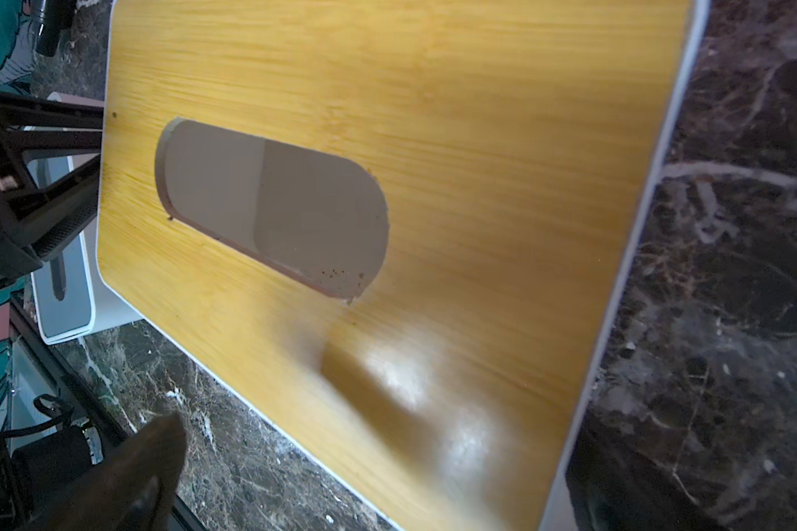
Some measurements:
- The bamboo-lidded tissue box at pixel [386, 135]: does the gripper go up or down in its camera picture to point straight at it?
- Up.
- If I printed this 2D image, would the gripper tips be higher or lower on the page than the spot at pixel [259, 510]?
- Higher.
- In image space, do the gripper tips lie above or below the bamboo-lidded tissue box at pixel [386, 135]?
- Below.
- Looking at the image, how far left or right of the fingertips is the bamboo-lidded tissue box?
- 0.3 centimeters right.
